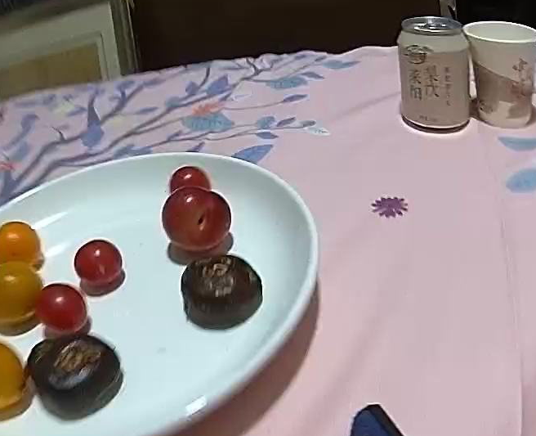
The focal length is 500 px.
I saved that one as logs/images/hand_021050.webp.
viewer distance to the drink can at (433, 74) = 0.400 m.
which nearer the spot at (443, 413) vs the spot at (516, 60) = The spot at (443, 413).
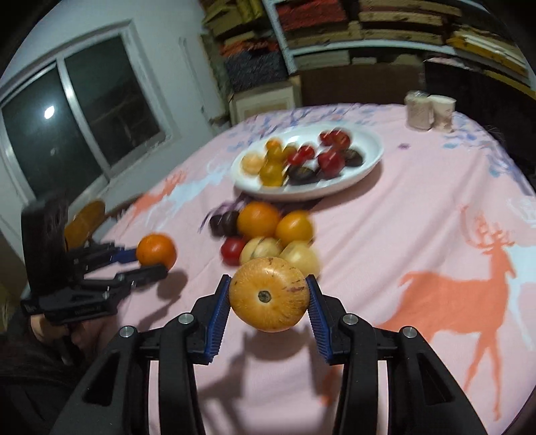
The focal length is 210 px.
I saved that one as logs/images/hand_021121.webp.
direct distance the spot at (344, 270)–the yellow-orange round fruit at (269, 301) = 0.107 m.
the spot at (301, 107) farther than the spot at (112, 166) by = 0.234 m.
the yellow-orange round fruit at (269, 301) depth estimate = 0.099 m.
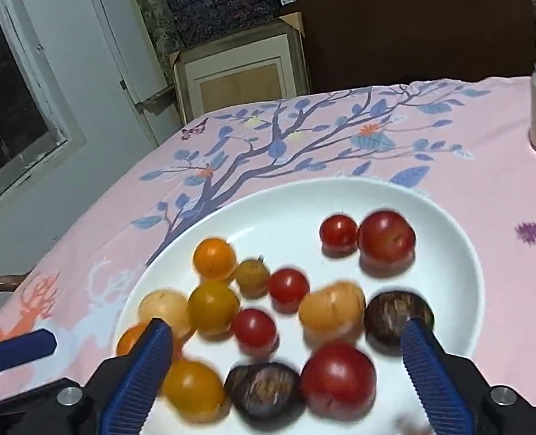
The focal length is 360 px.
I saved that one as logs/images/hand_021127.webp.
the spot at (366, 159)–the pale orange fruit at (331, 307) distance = 0.236 m.
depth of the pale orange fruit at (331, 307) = 0.198 m.
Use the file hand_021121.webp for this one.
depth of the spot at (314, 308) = 0.092 m.
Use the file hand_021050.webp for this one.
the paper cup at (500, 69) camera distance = 0.394 m.
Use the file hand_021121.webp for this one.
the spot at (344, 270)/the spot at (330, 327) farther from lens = The spot at (344, 270).
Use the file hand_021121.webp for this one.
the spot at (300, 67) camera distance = 1.138 m.
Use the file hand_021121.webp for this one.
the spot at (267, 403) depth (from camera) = 0.110 m.
